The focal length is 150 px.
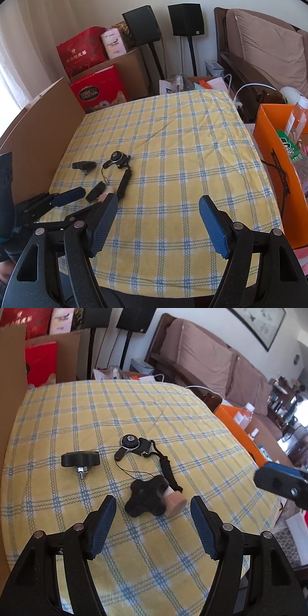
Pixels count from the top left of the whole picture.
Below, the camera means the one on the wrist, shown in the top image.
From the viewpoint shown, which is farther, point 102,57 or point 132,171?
point 102,57

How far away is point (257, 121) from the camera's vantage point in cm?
27.4

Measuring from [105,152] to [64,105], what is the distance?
19.1 cm

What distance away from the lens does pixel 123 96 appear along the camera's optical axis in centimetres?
65.4

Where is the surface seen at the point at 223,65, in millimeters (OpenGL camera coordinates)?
(424, 550, -701)

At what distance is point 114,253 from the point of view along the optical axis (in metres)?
0.148

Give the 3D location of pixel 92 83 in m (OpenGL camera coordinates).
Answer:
(-0.286, 0.327, -0.580)

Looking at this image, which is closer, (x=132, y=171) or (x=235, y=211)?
(x=235, y=211)

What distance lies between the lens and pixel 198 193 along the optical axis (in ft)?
0.585

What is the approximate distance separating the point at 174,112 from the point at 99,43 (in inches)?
23.17

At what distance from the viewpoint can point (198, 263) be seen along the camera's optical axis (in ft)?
0.396

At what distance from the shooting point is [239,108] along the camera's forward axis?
42.9 centimetres

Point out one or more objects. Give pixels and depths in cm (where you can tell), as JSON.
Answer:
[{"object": "cardboard panel", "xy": [35, 132], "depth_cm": 22.7}, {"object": "orange box", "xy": [277, 171], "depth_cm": 19.7}, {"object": "sofa", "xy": [280, 52]}]

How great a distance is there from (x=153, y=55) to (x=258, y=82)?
61.0 centimetres

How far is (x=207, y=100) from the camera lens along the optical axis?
30.4 centimetres

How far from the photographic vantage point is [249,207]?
0.144 metres

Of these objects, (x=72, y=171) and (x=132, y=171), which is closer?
(x=132, y=171)

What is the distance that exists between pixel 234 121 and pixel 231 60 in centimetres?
56.6
